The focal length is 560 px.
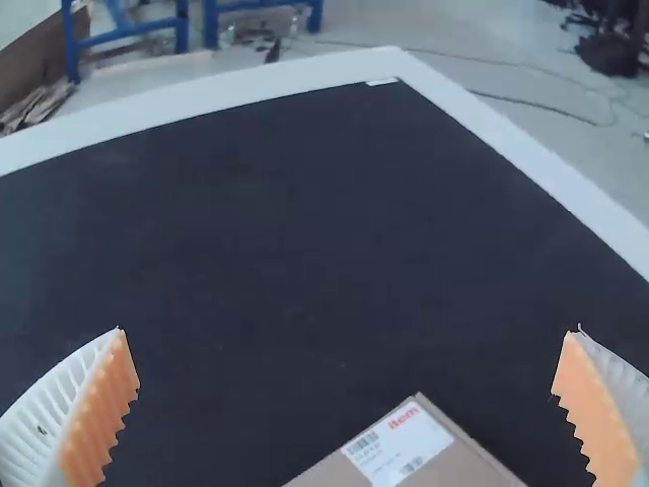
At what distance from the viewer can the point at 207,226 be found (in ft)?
2.17

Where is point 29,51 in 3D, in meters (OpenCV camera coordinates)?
(-1.958, -1.240, 2.652)

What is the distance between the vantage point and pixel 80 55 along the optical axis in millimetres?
3330

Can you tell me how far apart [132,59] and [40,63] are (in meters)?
0.68

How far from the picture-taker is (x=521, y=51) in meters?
4.07

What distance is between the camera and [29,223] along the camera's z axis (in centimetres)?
63.6

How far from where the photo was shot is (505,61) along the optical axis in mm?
3829

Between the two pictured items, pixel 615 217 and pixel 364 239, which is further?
pixel 615 217

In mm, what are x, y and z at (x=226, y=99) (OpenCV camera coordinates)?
(-212, -265, 914)

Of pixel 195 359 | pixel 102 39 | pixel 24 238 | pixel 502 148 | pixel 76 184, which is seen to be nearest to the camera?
pixel 195 359

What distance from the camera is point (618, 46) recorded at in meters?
3.99

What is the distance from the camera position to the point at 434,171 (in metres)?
0.78

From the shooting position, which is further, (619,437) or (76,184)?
(76,184)

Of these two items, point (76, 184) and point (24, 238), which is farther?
point (76, 184)

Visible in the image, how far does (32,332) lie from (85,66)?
10.789 feet

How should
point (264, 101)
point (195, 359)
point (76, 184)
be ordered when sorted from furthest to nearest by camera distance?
1. point (264, 101)
2. point (76, 184)
3. point (195, 359)

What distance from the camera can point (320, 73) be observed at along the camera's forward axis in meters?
1.02

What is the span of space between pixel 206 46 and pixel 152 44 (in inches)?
19.61

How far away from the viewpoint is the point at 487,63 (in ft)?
12.23

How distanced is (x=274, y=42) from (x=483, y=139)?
294.3cm

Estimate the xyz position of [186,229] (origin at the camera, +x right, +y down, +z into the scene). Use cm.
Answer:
(-19.8, -2.9, 65.4)

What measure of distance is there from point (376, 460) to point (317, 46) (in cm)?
356.2

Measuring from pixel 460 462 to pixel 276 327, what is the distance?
264 millimetres
